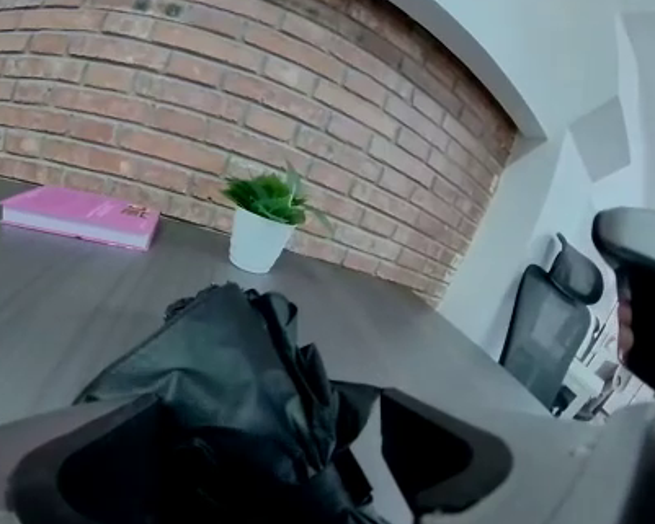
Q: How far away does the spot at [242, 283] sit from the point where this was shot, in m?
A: 0.34 meters from the camera.
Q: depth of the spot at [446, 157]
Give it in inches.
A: That's 27 inches.
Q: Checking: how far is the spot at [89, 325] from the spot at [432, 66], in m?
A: They're about 0.86 meters apart.
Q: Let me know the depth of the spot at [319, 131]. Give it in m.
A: That's 0.52 meters.
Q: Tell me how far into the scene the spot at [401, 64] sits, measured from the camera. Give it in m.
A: The spot at [401, 64] sits about 0.53 meters away.
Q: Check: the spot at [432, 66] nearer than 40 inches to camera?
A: Yes.
